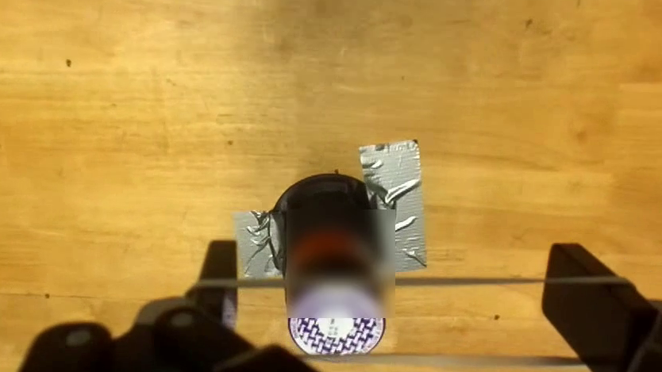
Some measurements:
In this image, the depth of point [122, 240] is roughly 51 centimetres.
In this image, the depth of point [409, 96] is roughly 46 centimetres.
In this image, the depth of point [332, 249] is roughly 41 centimetres.
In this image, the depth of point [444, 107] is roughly 47 centimetres.
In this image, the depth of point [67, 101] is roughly 46 centimetres.
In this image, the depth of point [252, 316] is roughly 55 centimetres.
